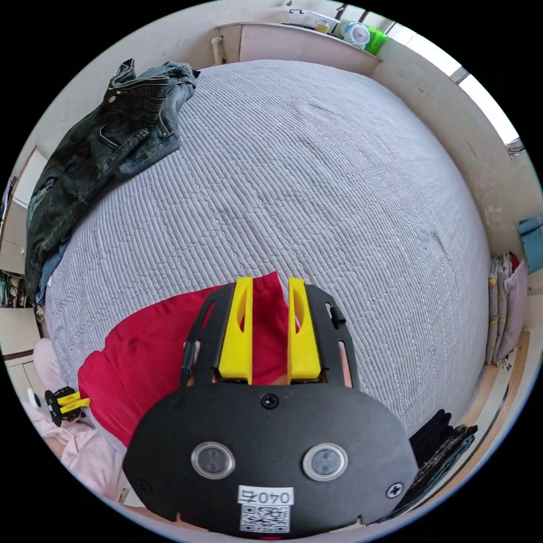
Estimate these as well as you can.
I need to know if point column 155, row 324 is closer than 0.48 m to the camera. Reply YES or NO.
YES

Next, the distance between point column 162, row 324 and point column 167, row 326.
That's roughly 12 mm.

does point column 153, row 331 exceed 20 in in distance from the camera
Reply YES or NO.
NO

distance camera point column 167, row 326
It's roughly 219 mm from the lens.

